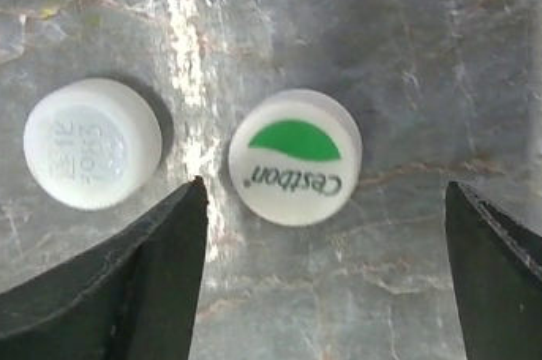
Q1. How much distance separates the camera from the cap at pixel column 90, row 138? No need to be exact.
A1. 0.15 m

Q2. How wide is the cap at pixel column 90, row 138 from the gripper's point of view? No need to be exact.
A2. 0.03 m

